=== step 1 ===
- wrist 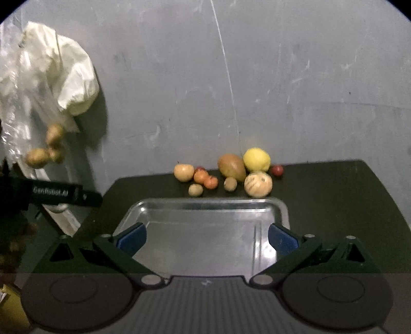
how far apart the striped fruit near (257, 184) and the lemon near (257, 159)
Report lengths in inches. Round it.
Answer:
About 3 in.
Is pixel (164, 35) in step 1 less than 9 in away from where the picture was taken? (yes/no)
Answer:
No.
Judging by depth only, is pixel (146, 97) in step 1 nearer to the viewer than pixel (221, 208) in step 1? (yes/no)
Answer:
No.
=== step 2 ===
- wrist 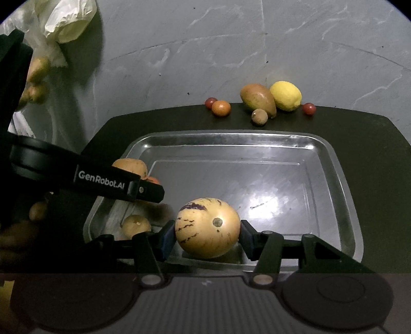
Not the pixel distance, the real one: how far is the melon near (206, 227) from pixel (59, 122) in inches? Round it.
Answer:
About 24 in.
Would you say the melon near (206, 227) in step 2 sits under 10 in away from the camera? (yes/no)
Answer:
Yes.
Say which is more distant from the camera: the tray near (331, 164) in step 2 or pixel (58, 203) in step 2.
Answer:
Pixel (58, 203) in step 2.
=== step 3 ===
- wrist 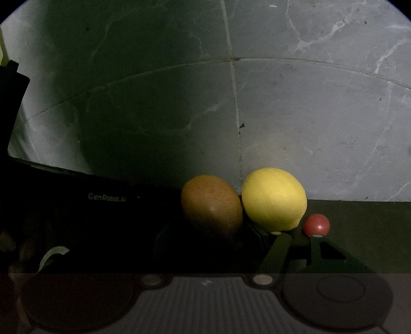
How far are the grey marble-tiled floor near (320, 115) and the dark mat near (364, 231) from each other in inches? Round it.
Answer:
About 5 in.
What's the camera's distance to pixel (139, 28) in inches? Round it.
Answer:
About 4 in.
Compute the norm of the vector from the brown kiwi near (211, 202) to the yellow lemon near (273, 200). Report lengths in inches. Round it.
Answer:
About 2 in.
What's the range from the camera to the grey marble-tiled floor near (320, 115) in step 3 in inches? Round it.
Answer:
About 5 in.
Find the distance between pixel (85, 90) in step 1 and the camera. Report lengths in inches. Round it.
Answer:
About 13 in.
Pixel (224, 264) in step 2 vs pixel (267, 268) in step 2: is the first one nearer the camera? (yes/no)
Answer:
No.
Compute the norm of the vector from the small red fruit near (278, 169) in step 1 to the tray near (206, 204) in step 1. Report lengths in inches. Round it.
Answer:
About 7 in.
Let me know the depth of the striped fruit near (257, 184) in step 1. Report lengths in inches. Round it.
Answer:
About 13 in.
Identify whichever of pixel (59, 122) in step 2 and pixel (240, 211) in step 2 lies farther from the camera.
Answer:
Pixel (59, 122) in step 2.
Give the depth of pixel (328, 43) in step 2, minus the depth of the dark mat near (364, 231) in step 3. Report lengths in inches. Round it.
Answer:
3 in.
